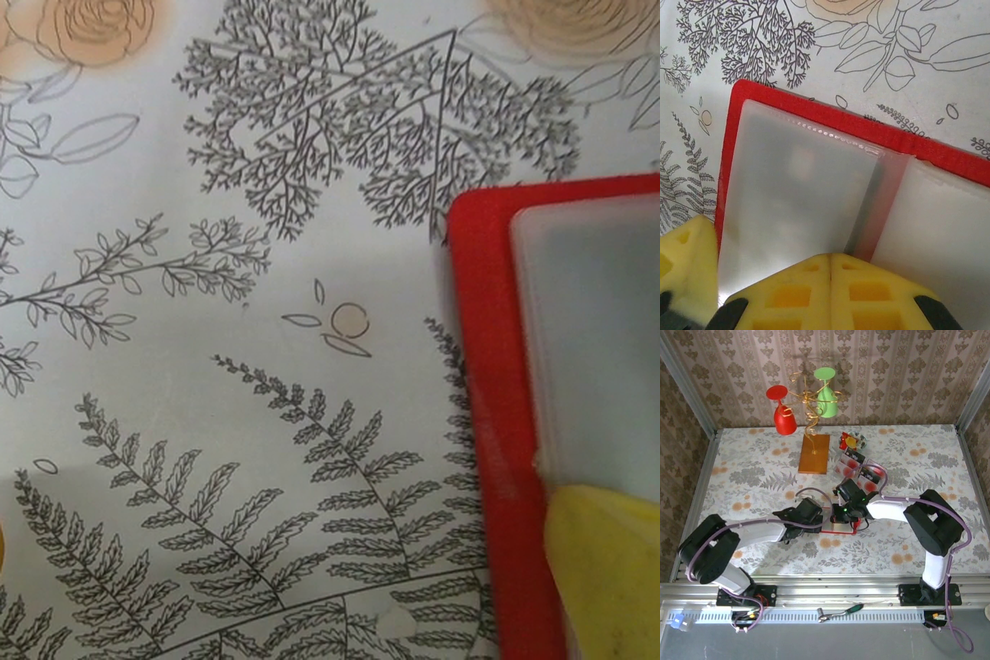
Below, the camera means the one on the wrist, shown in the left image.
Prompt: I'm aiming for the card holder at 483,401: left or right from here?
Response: right

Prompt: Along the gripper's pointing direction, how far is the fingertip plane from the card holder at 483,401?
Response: about 0.019 metres

